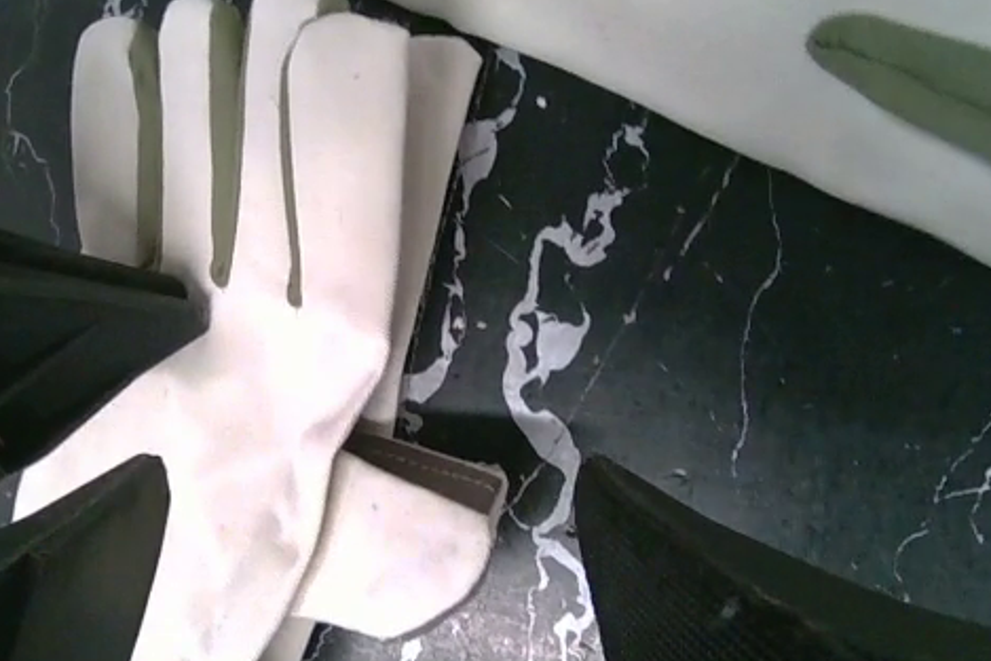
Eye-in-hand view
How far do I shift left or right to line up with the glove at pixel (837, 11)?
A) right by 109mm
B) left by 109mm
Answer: A) right by 109mm
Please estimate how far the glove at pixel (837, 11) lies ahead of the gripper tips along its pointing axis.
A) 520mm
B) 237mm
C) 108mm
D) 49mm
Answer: C) 108mm
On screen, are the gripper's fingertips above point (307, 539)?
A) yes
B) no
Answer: A) yes
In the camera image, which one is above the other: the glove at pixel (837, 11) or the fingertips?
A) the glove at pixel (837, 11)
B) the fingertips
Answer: A) the glove at pixel (837, 11)
